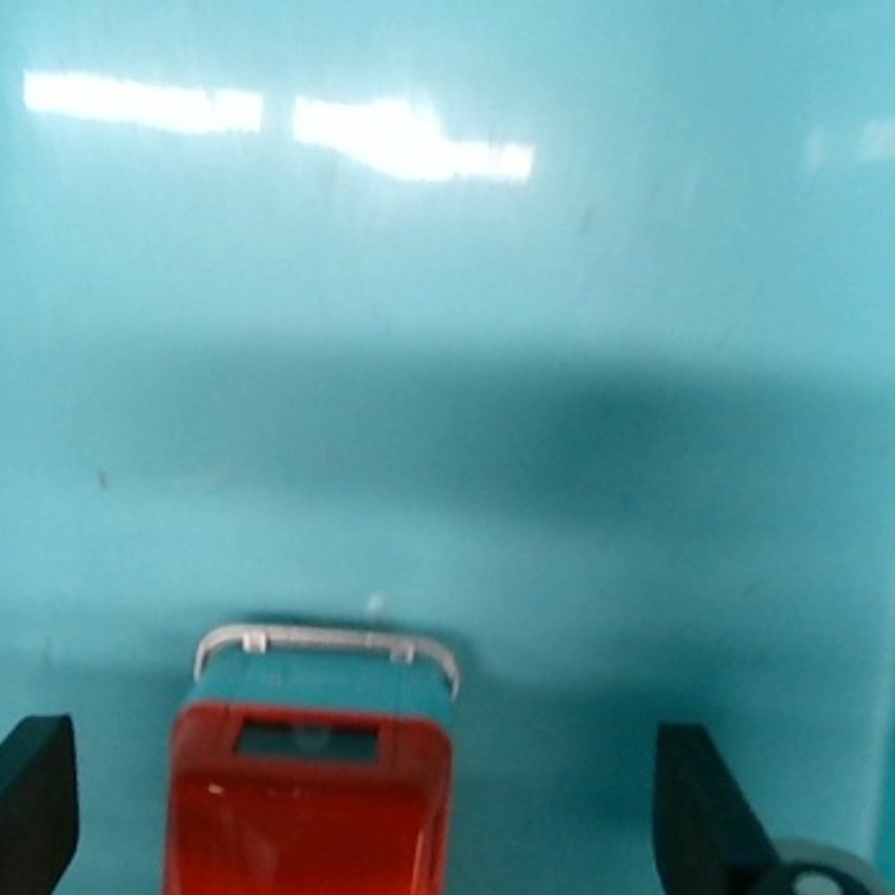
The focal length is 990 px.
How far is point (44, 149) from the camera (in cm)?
18.7
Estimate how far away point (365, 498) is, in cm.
19.5
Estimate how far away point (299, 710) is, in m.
0.169
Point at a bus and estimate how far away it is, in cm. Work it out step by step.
Pixel: (307, 824)
Edge pixels: (166, 806), (446, 823)
Size in pixels = sqrt((446 - 166)^2 + (823 - 806)^2) = 281 px
True size: about 4.4 cm
Depth = focal length * true size / size in pixels = 990 * 4.4 / 281 = 15.5 cm
